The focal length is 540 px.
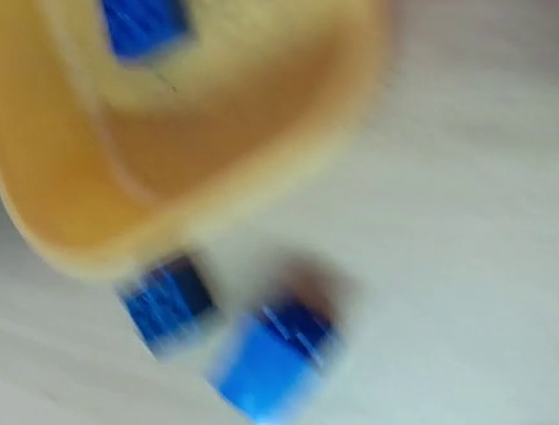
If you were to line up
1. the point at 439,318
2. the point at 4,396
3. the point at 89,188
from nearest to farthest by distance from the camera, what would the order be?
1. the point at 439,318
2. the point at 89,188
3. the point at 4,396

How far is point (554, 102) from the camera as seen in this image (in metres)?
0.171

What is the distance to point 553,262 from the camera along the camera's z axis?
0.178 m

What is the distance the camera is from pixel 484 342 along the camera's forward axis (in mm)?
193

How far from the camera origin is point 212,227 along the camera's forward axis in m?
0.233

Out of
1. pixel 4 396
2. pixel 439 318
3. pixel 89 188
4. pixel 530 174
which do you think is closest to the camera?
pixel 530 174

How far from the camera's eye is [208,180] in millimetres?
227

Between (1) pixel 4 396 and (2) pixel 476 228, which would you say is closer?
(2) pixel 476 228

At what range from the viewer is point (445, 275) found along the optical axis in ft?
0.643

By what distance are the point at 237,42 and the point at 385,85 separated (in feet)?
0.205

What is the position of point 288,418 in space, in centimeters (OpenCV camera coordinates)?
(0.5, 9.3, 23.1)

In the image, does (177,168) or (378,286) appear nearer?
(378,286)

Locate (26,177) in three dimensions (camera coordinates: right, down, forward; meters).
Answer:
(-0.103, -0.016, 0.203)

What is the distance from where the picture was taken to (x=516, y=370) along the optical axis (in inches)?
7.42

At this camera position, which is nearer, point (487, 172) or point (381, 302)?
point (487, 172)

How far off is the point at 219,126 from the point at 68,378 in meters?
0.179

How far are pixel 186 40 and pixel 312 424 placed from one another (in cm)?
17.7

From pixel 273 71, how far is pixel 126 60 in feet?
0.206

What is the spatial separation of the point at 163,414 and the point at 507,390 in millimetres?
171

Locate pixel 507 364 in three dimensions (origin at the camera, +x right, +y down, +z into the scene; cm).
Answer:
(9.1, 5.7, 19.0)

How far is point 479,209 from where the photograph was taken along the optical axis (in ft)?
0.616

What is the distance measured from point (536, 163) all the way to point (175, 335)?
0.163 metres

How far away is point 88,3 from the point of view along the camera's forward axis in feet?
0.781
